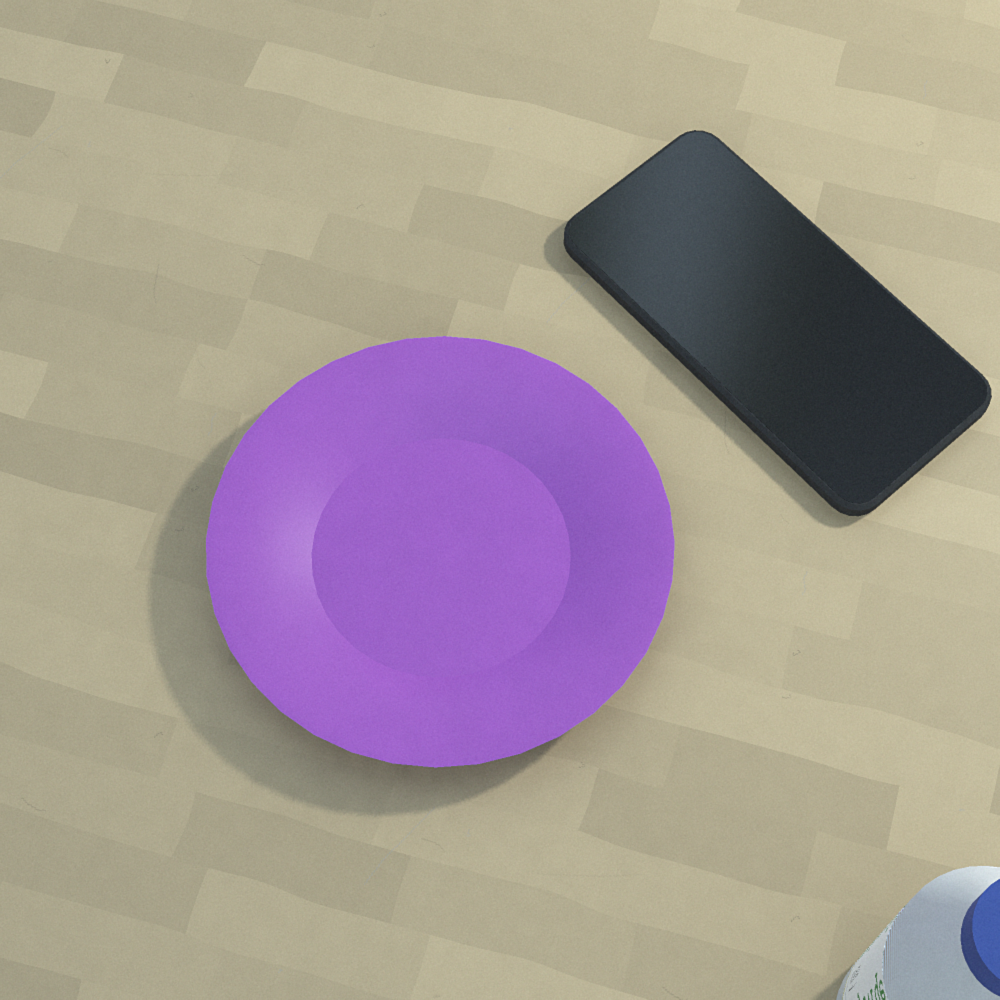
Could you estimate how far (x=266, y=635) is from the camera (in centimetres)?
64.0

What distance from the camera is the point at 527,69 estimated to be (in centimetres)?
75.3

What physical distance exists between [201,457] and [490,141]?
169 millimetres

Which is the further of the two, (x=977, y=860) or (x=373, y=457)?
(x=373, y=457)

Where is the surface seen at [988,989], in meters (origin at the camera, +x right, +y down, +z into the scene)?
(0.123, 0.123, 0.484)

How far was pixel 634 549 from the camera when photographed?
0.654 meters

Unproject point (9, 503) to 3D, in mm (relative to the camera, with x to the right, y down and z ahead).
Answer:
(-172, 1, 674)

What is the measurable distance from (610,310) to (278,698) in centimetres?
19.3

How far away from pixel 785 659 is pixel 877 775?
0.161 feet

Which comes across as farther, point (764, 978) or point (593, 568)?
point (593, 568)

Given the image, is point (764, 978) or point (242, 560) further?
point (242, 560)

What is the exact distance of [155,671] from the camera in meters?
0.648

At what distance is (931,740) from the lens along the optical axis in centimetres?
64.0

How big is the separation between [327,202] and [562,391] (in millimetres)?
125

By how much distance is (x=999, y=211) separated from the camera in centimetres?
72.7

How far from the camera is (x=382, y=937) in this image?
0.611 meters

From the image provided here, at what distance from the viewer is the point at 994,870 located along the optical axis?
52.1cm
